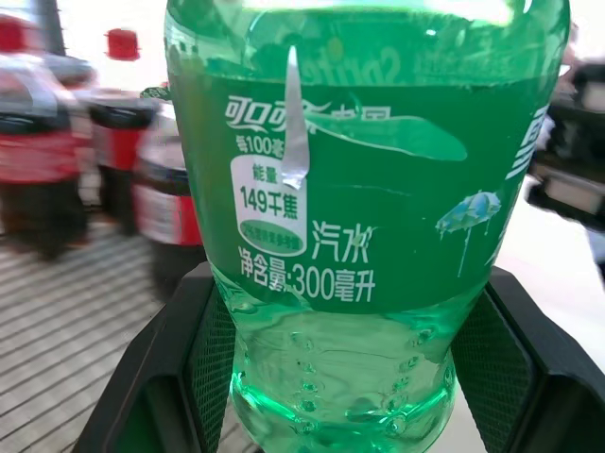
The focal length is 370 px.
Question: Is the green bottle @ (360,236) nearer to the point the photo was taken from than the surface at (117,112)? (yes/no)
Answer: Yes.

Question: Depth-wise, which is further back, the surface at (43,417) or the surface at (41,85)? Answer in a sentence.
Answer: Of the surface at (43,417) and the surface at (41,85), the camera is farther from the surface at (41,85).

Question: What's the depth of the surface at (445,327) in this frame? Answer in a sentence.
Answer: The surface at (445,327) sits 6.8 centimetres from the camera.

